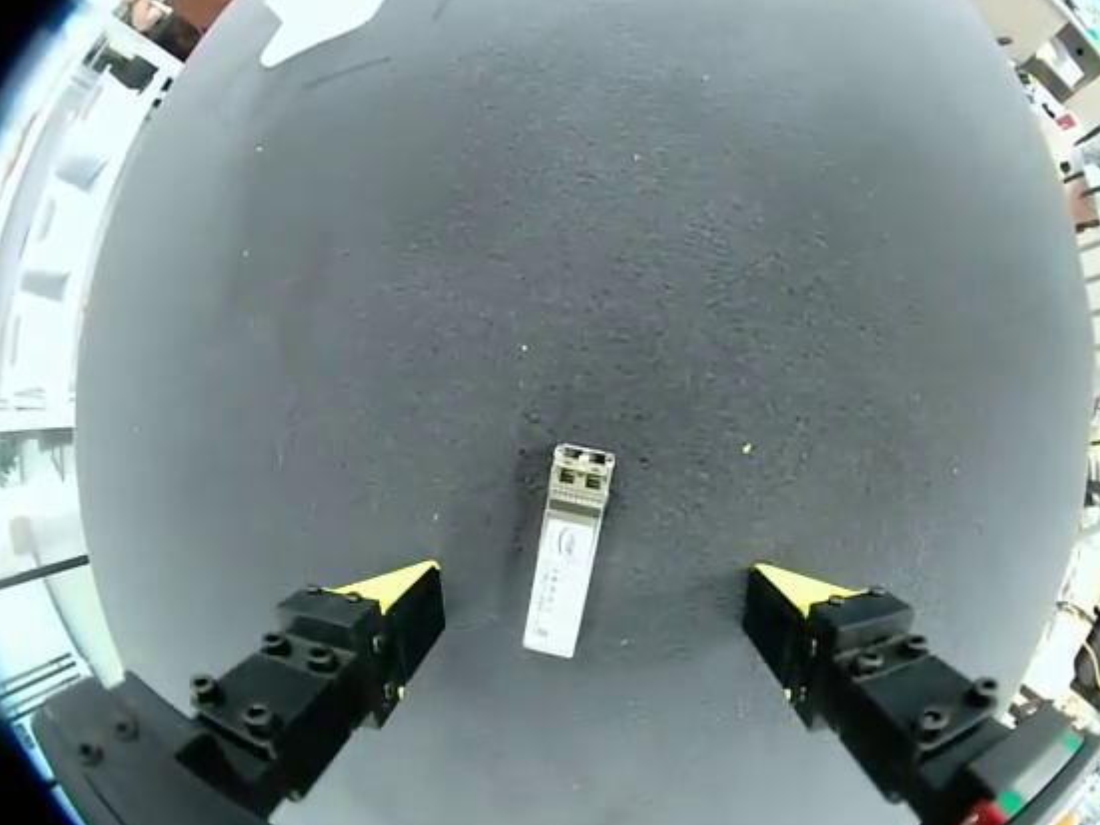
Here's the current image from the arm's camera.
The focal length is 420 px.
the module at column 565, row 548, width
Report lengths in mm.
14 millimetres

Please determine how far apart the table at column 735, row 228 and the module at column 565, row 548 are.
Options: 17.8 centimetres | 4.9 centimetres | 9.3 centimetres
9.3 centimetres

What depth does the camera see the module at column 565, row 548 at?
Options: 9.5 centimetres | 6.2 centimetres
9.5 centimetres

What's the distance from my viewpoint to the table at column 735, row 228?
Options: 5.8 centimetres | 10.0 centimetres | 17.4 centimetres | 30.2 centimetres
10.0 centimetres

